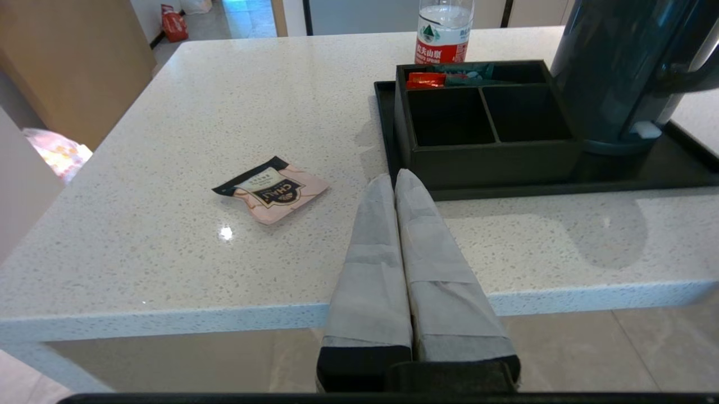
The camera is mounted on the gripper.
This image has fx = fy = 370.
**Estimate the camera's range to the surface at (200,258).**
0.331m

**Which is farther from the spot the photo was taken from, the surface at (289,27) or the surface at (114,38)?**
The surface at (114,38)

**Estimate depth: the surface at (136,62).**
2.260m

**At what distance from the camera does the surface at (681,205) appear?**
0.362m

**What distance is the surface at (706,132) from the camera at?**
0.457m

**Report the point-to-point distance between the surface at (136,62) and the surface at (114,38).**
0.223m

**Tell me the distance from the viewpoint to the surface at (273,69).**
0.594m

